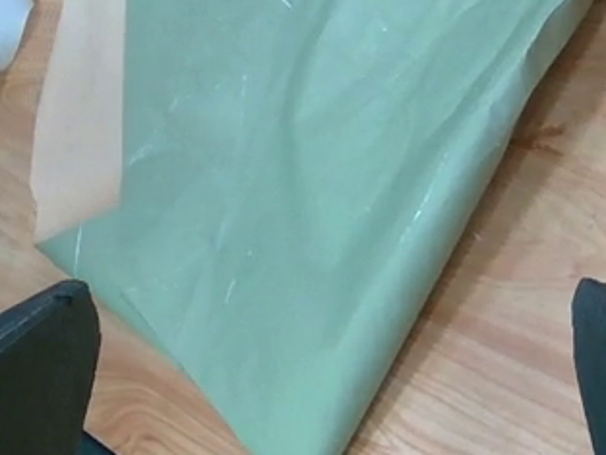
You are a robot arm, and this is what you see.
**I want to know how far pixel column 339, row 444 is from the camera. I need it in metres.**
0.332 metres, roughly.

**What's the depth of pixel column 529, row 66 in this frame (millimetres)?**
Its depth is about 278 millimetres.

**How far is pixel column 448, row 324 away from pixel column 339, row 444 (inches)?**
Estimated: 2.5 inches.

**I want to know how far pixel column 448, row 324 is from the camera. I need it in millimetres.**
Roughly 321 millimetres.

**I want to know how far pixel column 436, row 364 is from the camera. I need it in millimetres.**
That's 321 millimetres.

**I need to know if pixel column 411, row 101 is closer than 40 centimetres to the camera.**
Yes.

